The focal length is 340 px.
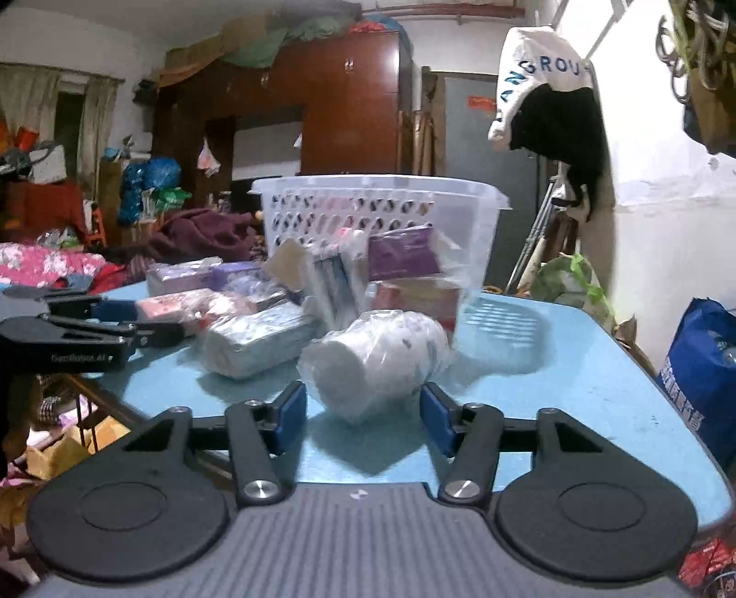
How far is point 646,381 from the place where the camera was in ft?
0.647

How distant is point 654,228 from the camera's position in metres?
0.678

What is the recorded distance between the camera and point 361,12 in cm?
227.5

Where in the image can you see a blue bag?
[704, 368]

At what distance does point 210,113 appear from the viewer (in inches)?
104.78

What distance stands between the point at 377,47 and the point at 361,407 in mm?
2849

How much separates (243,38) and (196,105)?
82.2 cm

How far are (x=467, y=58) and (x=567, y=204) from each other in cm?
213.7

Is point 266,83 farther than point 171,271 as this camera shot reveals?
Yes

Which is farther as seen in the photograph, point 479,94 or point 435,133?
point 435,133

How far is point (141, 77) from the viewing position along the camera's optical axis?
272.5cm

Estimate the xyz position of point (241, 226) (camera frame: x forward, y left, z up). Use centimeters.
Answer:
(118.9, 45.4, 30.0)

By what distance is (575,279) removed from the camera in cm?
68.6

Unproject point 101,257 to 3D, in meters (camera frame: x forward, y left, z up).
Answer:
(1.526, 1.508, 0.286)

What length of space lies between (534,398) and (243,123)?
3.566m

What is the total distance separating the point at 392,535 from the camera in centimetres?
4.7

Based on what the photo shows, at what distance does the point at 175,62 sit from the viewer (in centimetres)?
262.3

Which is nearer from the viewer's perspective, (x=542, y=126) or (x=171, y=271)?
(x=171, y=271)

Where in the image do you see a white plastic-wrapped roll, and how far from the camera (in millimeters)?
(375, 364), 124 millimeters
